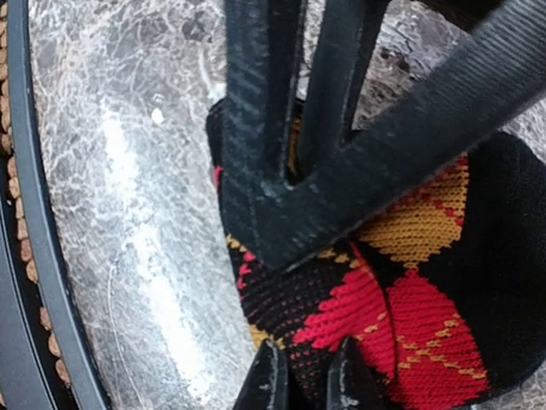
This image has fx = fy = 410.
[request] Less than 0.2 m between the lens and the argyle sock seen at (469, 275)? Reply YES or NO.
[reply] YES
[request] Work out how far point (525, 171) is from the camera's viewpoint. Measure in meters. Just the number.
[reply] 0.10
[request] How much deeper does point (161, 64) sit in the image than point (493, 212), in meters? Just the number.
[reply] 0.03
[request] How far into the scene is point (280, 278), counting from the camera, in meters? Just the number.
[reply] 0.08
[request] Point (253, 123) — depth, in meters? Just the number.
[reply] 0.06
